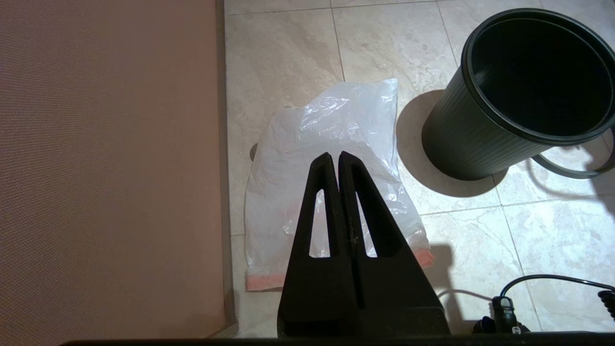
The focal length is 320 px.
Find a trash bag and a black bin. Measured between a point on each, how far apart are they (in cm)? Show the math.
Trash bag: at (344, 121), depth ≈ 55.9 cm
Black bin: at (524, 104), depth ≈ 65.7 cm
Offset across the image ≈ 39.8 cm
Depth offset = 65.7 − 55.9 = 9.8 cm
Distance = √(offset across the image² + depth offset²) = √(39.8² + 9.8²) = 41.0 cm
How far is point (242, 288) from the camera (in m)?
0.63
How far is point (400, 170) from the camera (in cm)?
72.1
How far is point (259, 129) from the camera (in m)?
0.74
